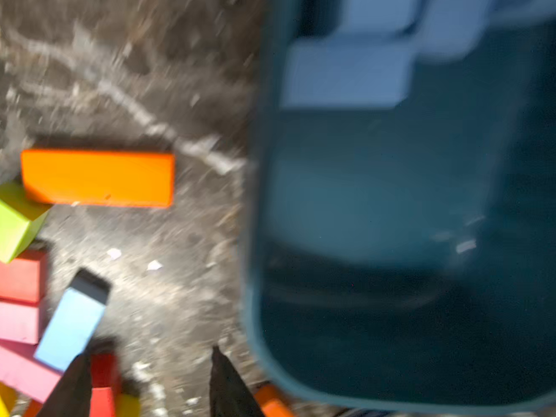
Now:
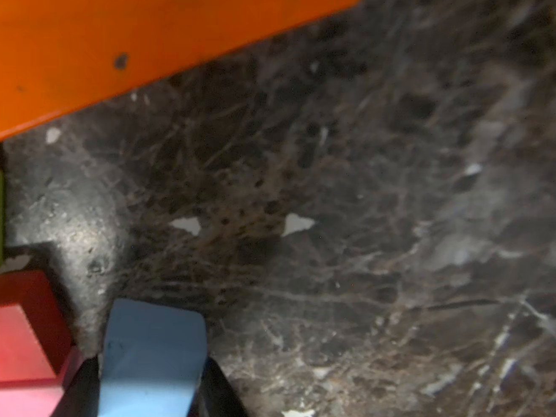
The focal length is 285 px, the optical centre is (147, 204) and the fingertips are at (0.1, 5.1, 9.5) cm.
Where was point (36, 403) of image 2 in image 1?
[20, 315]
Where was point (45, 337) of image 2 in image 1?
[39, 282]
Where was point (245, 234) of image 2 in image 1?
[135, 263]
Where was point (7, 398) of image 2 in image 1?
[7, 308]
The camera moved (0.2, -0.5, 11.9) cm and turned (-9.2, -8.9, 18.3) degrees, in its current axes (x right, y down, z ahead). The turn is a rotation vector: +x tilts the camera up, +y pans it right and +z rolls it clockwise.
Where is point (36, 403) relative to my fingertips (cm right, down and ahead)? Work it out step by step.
Match in image 1: (20, 315)
Lens distortion: small
Without the rotation = (20, 315) rotated by (9.2, 8.9, -18.3) degrees = (104, 286)
Disparity in y = 286 - 403 = -117 px
Pixels from centre = 286 - 204 = 82 px
Depth = (focal length * move down - pixels from centre * move ahead) / disparity = (285 * (-0.5) - 82 * 11.9) / (-117) = (-142.5 - 975.8) / (-117) = -1118.3 / (-117) = 9.6 cm
Right of the camera: about -3.7 cm
Down from the camera: about 6.2 cm
Offset = (right, down, depth) - fingertips = (-3.7, 6.2, 9.6) - (0.1, 5.1, 9.5) = (-3.8, 1.1, 0.1) cm
Between the fingers? maybe
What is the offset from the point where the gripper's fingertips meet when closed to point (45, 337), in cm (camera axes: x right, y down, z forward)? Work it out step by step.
Match in image 1: (39, 282)
Lens distortion: small
Without the rotation = (39, 282) rotated by (9.2, 8.9, -18.3) degrees = (110, 254)
Disparity in y = 254 - 337 = -83 px
Pixels from centre = 254 - 204 = 50 px
Depth = (focal length * move down - pixels from centre * move ahead) / disparity = (285 * (-0.5) - 50 * 11.9) / (-83) = (-142.5 - 595) / (-83) = -737.5 / (-83) = 8.9 cm
Right of the camera: about -3.2 cm
Down from the camera: about 3.9 cm
Offset = (right, down, depth) - fingertips = (-3.2, 3.9, 8.9) - (0.1, 5.1, 9.5) = (-3.3, -1.2, -0.6) cm
Between the fingers? maybe
